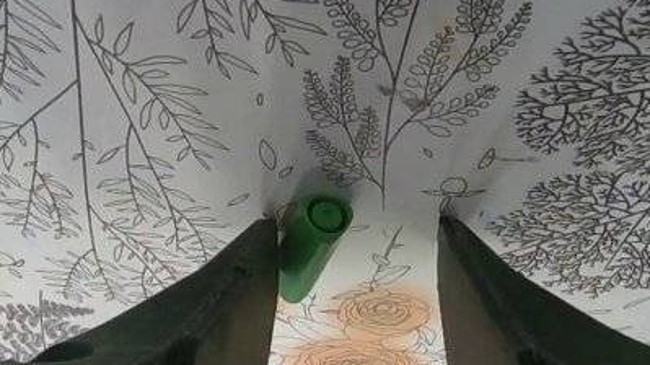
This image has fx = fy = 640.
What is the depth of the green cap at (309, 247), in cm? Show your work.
Physical size ≈ 1.1 cm
Opposite edges: (285, 234), (327, 258)
Size in the image = sqrt((327 - 285)^2 + (258 - 234)^2) = 48 px
Distance = focal length * physical size / size in the image = 640 * 1.1 / 48 = 14.7 cm
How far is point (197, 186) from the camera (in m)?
0.141
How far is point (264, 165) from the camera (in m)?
0.134
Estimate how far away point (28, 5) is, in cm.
10.4
